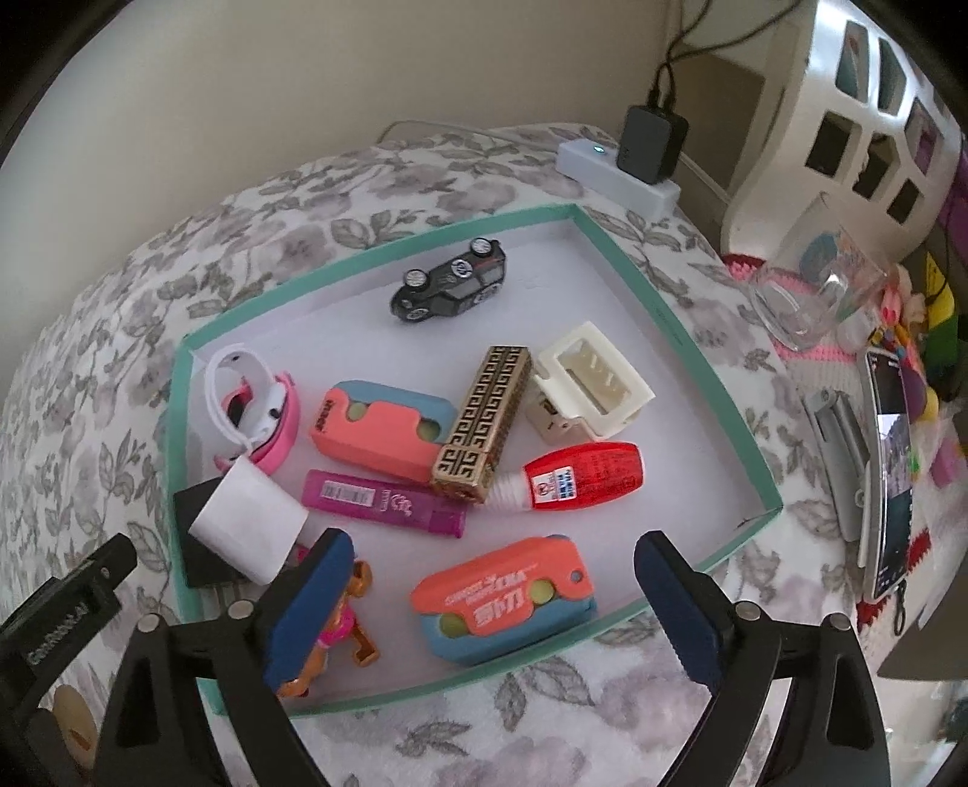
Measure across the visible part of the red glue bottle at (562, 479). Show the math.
Real size ~ 2.6 cm
Edges: (556, 450), (569, 510)
Apparent size = sqrt((569 - 556)**2 + (510 - 450)**2) = 61 px
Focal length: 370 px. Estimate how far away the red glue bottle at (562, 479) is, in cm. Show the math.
Depth = focal length * real size / apparent size = 370 * 2.6 / 61 = 15.8 cm
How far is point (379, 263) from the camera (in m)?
0.214
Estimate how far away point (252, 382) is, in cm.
17.7
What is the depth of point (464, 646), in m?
0.128
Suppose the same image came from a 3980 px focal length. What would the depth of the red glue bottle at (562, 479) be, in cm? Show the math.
Depth = focal length * real size / apparent size = 3980 * 2.6 / 61 = 169.6 cm
